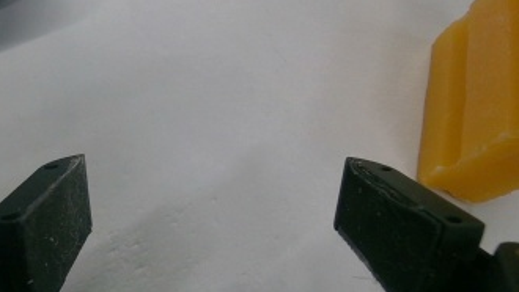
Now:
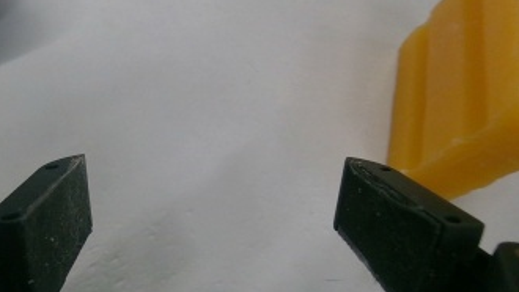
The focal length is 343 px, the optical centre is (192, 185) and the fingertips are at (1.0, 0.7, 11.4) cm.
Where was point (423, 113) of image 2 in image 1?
[462, 108]
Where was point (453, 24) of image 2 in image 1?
[498, 16]
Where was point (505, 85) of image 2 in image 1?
out of view
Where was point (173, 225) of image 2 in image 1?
[196, 213]
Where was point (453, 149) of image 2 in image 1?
[499, 145]
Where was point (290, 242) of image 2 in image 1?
[317, 236]
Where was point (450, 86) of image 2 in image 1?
[495, 79]
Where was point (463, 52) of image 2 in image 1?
[511, 43]
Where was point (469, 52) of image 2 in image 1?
out of view
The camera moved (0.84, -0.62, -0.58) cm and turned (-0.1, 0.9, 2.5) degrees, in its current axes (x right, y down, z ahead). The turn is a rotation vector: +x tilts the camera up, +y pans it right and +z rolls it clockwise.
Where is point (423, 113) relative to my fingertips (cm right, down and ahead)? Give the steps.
Same point in image 1: (462, 108)
Lens distortion: small
Without the rotation = (462, 108) rotated by (0.1, -0.9, -2.5) degrees = (450, 97)
Parallax in x = 450 - 423 = 27 px
Pixels from centre = 450 - 192 = 258 px
Depth = (focal length · move right - pixels from centre · move ahead) / parallax = (343 · 0.84 - 258 · (-0.58)) / 27 = (288.12 - (-149.64)) / 27 = 437.76 / 27 = 16.2 cm
Right of the camera ≈ 11.1 cm
Down from the camera ≈ -3.4 cm
Offset = (right, down, depth) - fingertips = (11.1, -3.4, 16.2) - (1.0, 0.7, 11.4) = (10.1, -4.1, 4.8) cm
Between the fingers? no
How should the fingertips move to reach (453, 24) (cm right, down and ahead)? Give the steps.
Same point in image 1: (498, 16)
Lens distortion: small
Without the rotation = (498, 16) rotated by (0.1, -0.9, -2.5) degrees = (481, 5)
Parallax in x = 481 - 453 = 28 px
Pixels from centre = 481 - 192 = 289 px
Depth = (focal length · move right - pixels from centre · move ahead) / parallax = (343 · 0.84 - 289 · (-0.58)) / 28 = (288.12 - (-167.62)) / 28 = 455.74 / 28 = 16.3 cm
Right of the camera ≈ 12.6 cm
Down from the camera ≈ -7.8 cm
Offset = (right, down, depth) - fingertips = (12.6, -7.8, 16.3) - (1.0, 0.7, 11.4) = (11.6, -8.5, 4.9) cm
Between the fingers? no
